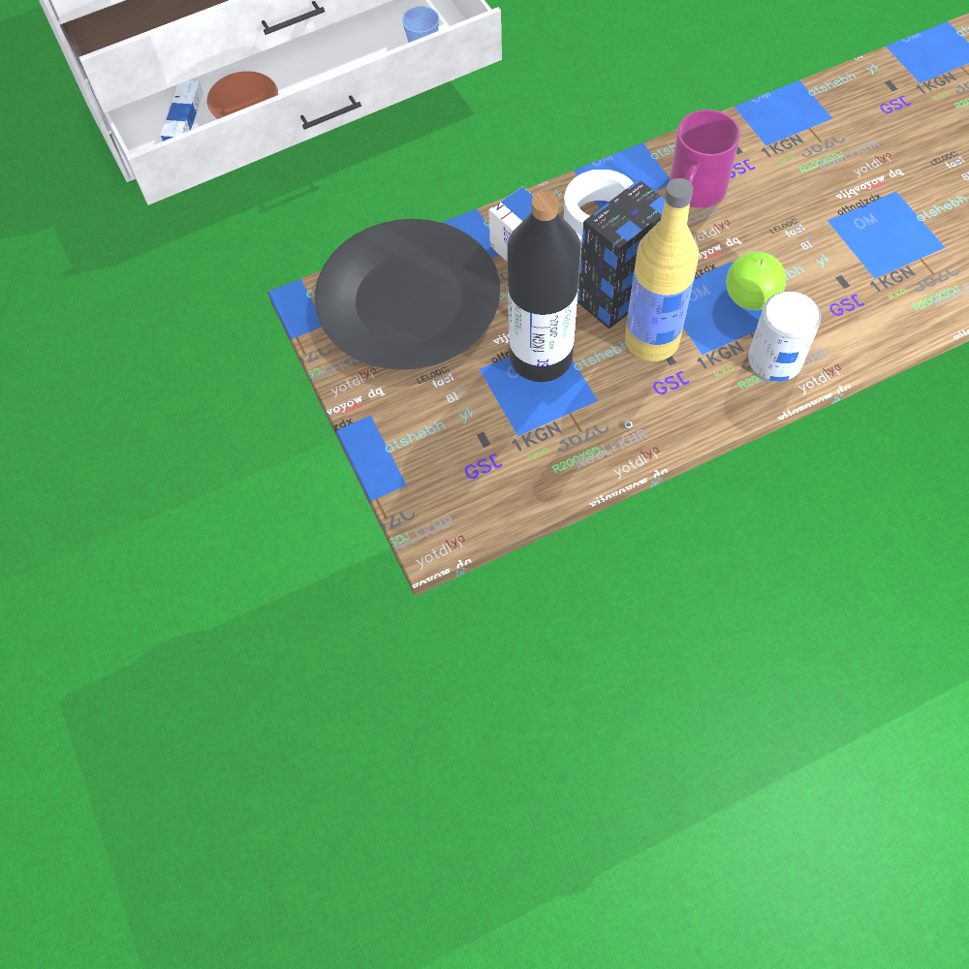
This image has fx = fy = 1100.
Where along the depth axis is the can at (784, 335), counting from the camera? Around 140 cm.
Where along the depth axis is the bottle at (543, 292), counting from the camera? Around 132 cm.
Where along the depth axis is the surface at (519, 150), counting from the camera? Around 260 cm.
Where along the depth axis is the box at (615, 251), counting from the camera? Around 139 cm.
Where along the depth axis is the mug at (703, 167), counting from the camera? Around 156 cm.
